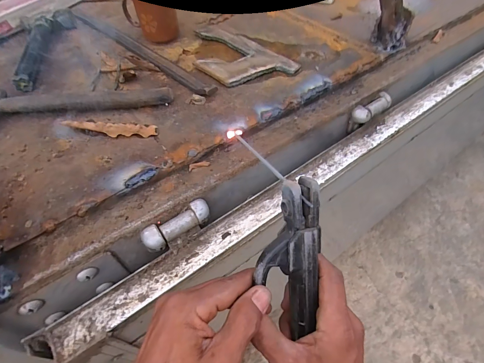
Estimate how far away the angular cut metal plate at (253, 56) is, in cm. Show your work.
Opposite edges: (198, 29), (291, 74)
Actual span ≈ 19.0 cm
Span in pixels = √((291 − 198)² + (74 − 29)²) = 103 px
Focal length ≈ 280 px
Depth = focal length × actual span / span in pixels = 280 × 19.0 / 103 = 51.7 cm
